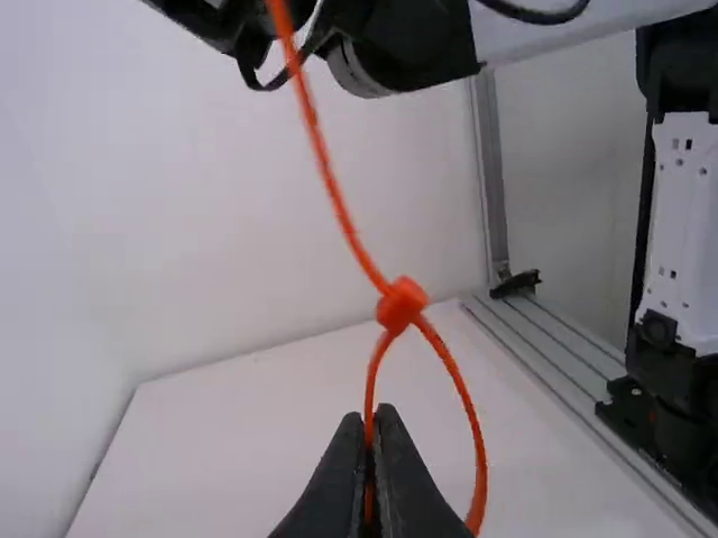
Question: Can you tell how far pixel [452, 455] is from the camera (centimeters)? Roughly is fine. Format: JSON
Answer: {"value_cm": 56}

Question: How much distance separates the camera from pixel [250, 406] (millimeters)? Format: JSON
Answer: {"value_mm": 744}

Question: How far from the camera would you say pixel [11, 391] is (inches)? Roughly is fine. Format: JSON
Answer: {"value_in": 22}

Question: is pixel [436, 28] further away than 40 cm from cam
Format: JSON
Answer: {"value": false}

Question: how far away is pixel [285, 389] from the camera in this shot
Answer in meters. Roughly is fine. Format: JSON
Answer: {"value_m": 0.77}

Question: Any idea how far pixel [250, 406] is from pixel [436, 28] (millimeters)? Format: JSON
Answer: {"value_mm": 677}

